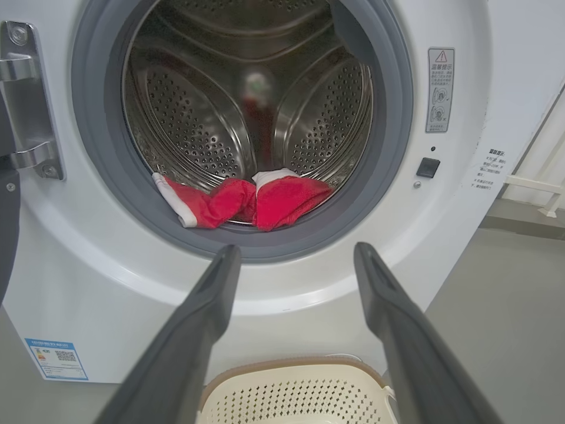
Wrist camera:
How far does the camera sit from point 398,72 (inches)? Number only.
10.6
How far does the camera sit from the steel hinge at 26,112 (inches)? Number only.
10.2
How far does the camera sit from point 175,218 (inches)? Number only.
14.5
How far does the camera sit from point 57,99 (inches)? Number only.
10.5
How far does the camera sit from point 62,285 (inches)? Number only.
14.7
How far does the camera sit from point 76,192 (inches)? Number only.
12.6
